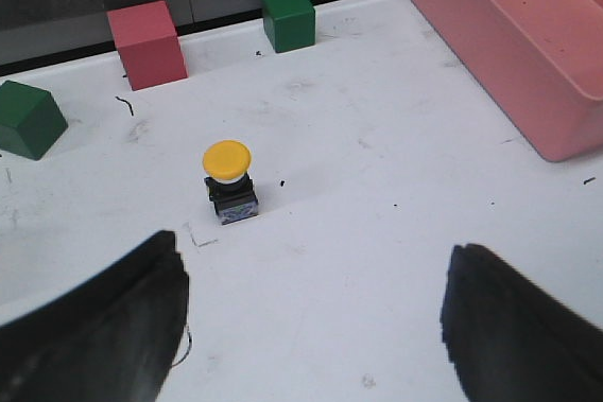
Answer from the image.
> What's the grasp width for the pink cube near (144, 32) (cm)?
about 5.7cm
> Actual length of the pink cube near (144, 32), please. Use cm.
about 8.2cm
